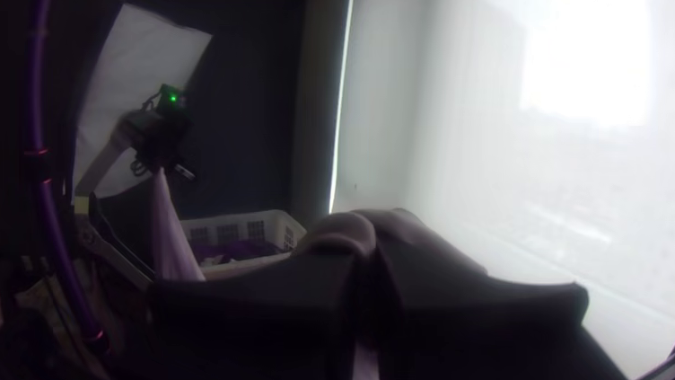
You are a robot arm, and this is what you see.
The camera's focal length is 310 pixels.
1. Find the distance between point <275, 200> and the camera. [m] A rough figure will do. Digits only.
2.1
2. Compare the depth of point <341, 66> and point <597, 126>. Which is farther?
point <341, 66>
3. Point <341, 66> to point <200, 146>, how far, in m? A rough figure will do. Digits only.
1.0
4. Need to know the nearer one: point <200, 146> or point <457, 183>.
point <457, 183>
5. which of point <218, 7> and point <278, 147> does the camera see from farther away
point <278, 147>
